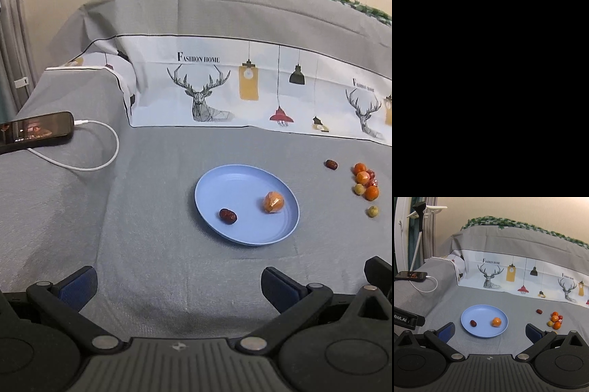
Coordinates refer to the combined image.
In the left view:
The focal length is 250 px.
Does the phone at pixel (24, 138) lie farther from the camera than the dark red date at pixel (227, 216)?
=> Nope
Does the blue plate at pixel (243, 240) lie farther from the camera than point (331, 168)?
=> Nope
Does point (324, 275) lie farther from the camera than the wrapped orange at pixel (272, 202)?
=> Nope
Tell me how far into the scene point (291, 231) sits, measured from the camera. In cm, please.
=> 40.8 cm
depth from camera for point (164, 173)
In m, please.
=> 0.518 m
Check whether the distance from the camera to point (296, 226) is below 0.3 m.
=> Nope
